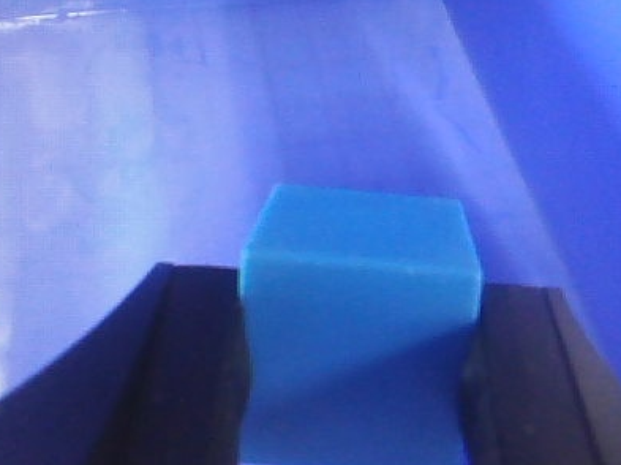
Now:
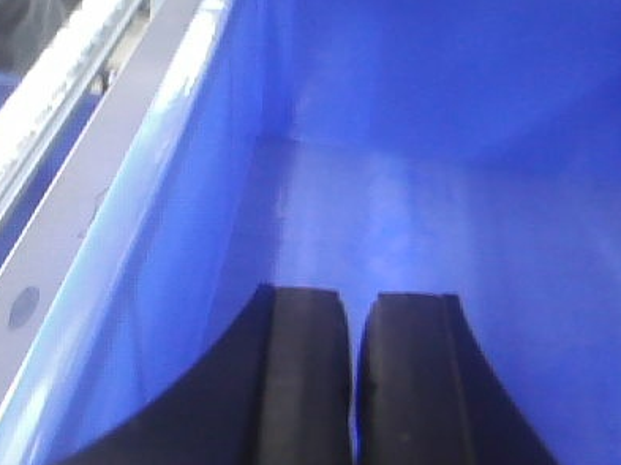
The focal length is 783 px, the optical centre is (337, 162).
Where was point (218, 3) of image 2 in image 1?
out of view
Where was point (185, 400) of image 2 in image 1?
on the gripper
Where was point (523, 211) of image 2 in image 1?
[302, 55]
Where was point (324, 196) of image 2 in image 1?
[27, 99]
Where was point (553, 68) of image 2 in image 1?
out of view
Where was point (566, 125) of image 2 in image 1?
out of view
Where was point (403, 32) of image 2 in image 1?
out of view
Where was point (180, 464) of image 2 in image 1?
on the gripper
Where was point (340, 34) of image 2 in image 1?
out of view
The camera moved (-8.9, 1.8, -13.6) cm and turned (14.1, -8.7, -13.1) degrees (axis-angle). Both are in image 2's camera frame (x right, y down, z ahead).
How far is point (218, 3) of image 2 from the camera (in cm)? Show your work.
Match in image 1: out of view, so can't triangulate
Estimated depth ≈ 44.2 cm
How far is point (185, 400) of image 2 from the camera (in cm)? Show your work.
Match in image 1: it moves with the camera, so can't triangulate
Estimated depth ≈ 8.7 cm
